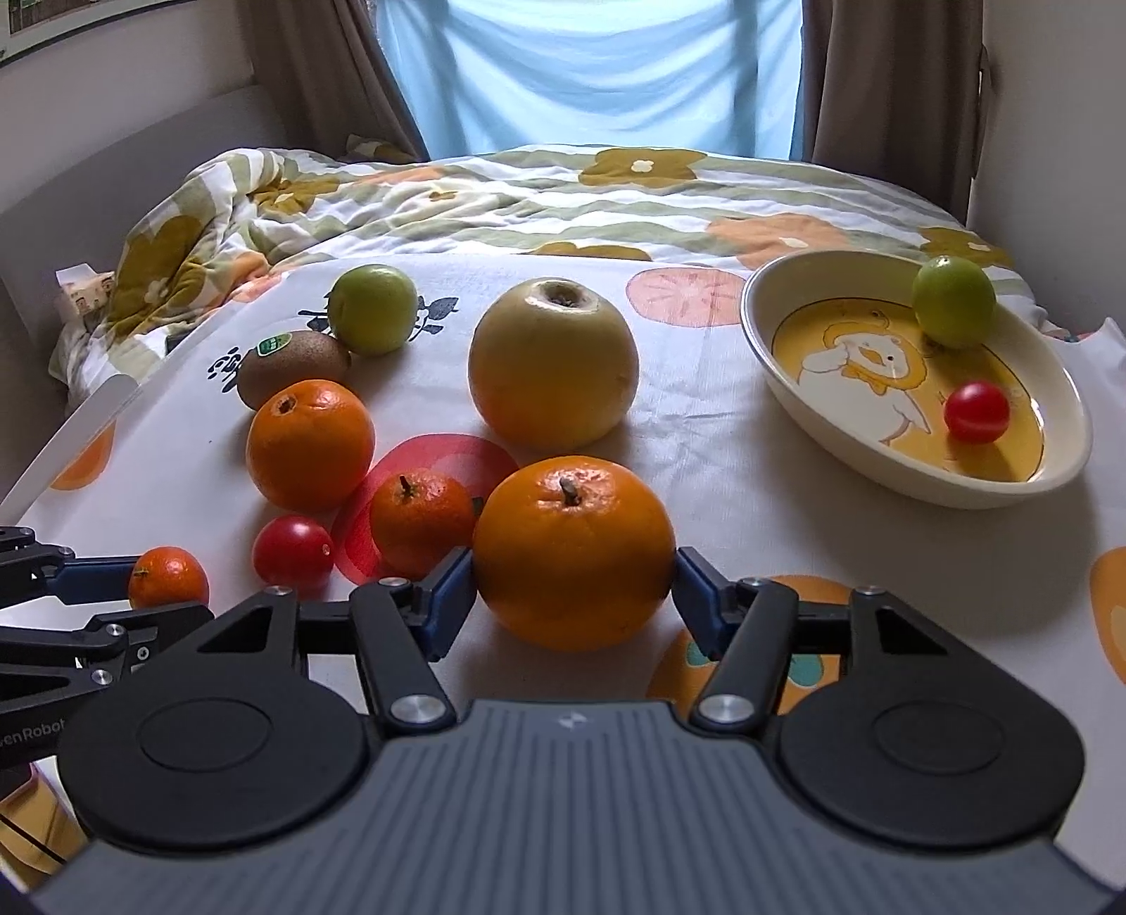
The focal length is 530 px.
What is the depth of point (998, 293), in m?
0.582
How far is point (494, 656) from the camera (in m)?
0.155
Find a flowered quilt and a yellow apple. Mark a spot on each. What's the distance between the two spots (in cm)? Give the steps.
Flowered quilt: pixel (248, 217), depth ~ 92.0 cm
Yellow apple: pixel (553, 354), depth ~ 19.2 cm
Difference across the image ~ 82.2 cm
Depth difference = 92.0 - 19.2 = 72.8 cm
Total distance = sqrt(difference across the image**2 + depth difference**2) = sqrt(82.2**2 + 72.8**2) = 109.8 cm
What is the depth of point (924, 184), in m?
1.067
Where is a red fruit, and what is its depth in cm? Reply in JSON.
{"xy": [291, 551], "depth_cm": 16.2}
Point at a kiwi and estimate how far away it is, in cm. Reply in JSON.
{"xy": [291, 357], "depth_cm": 23.4}
